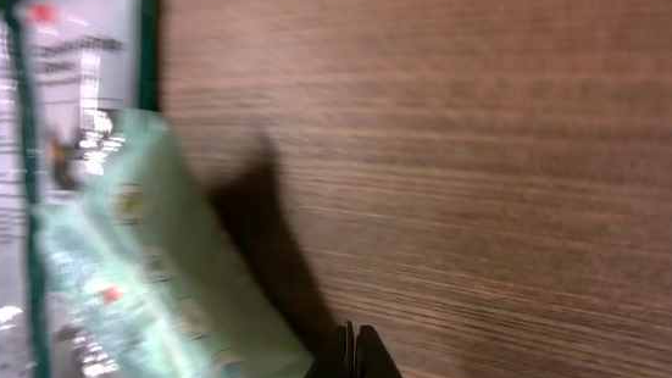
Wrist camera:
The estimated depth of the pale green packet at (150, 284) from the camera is 12.0 centimetres.
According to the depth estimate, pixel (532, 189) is 10.7 centimetres from the camera.
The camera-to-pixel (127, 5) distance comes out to 16.5 centimetres.
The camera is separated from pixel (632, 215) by 9.7 centimetres.
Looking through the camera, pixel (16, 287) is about 20.5 centimetres away.
